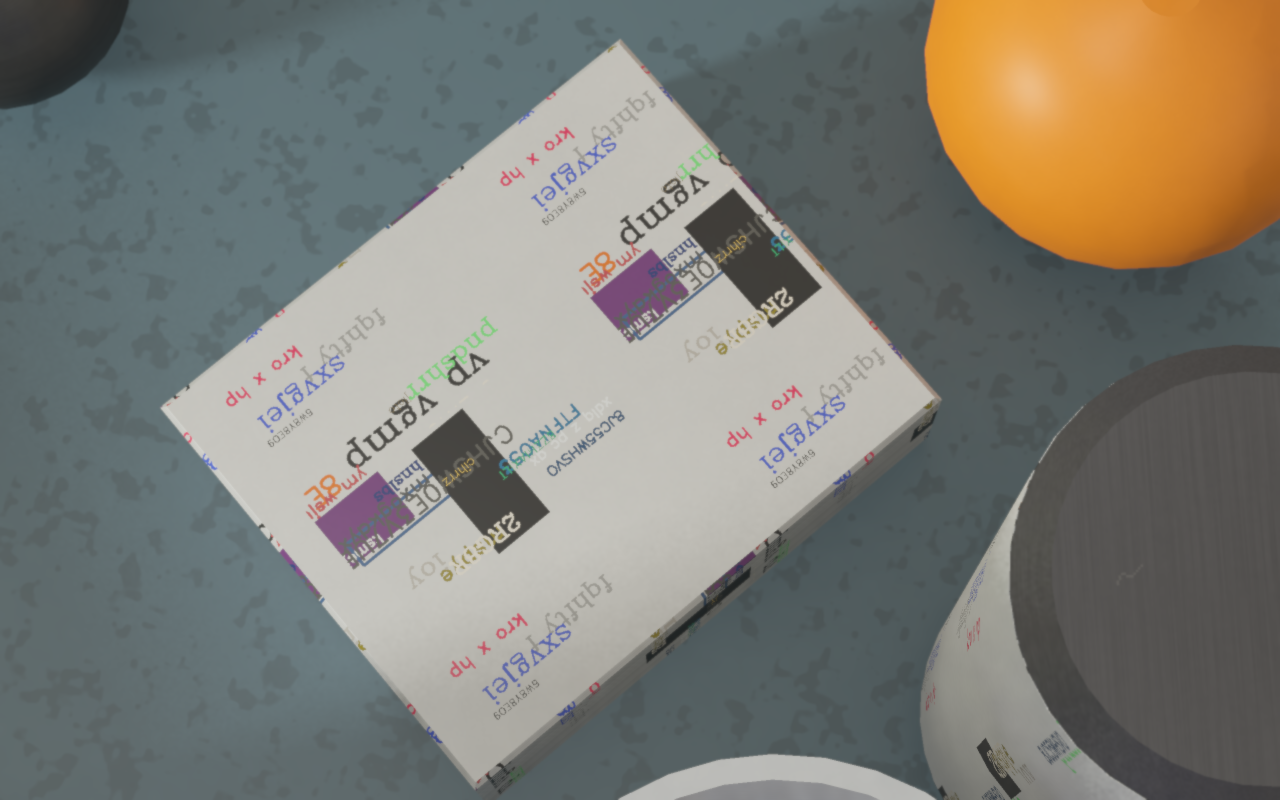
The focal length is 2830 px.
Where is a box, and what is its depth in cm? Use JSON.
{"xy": [555, 418], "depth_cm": 41.7}
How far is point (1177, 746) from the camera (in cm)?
29.9
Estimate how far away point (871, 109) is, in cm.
45.6
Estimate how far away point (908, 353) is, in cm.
44.7
